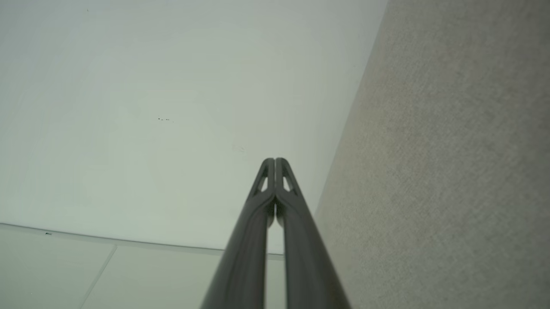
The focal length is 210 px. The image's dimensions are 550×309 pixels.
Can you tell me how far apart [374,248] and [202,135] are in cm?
59.4

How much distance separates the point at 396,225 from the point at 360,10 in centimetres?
47.1

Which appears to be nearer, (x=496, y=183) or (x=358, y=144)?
(x=496, y=183)

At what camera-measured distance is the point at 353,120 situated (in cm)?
37.3

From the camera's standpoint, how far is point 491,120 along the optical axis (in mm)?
133

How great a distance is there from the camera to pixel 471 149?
0.146m

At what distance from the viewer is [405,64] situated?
0.763ft

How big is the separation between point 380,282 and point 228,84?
552mm

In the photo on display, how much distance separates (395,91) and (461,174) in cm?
12.9

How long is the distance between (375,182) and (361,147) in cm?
7.1

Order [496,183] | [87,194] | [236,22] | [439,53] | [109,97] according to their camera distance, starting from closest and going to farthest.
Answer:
[496,183] < [439,53] < [236,22] < [109,97] < [87,194]

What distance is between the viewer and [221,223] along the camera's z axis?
0.963 m

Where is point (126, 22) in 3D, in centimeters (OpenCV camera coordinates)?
(-36.8, -32.3, 50.9)

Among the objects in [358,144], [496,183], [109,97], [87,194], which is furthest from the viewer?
[87,194]

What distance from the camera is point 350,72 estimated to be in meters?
0.546

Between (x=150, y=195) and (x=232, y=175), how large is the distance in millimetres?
390

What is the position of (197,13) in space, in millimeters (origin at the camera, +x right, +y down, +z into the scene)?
(-183, -329, 491)

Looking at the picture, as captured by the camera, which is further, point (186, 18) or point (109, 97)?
point (109, 97)

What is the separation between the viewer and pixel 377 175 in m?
0.269

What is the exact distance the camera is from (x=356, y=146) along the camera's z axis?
13.66 inches

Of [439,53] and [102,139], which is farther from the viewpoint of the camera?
[102,139]

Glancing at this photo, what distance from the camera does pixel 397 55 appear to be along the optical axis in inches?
9.94

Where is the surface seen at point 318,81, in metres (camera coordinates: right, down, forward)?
(0.120, -0.190, 0.567)
